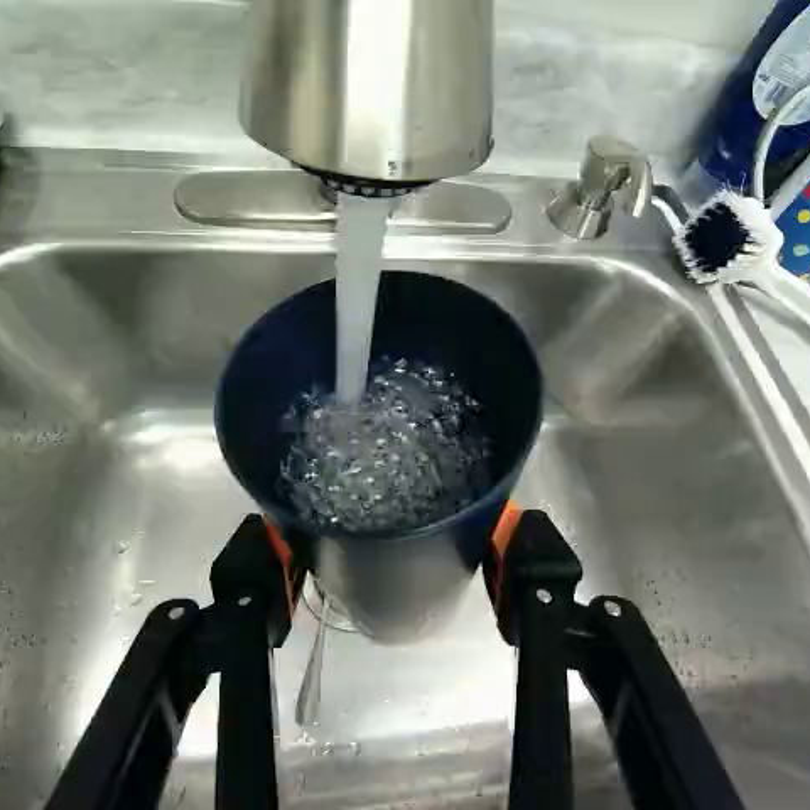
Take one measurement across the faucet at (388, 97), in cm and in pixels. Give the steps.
Actual span ≈ 4.8 cm
Edge pixels: (242, 97), (490, 97)
Apparent span = 490 - 242 = 248 px
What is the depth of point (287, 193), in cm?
30.9
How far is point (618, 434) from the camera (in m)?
0.394
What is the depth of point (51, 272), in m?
0.278
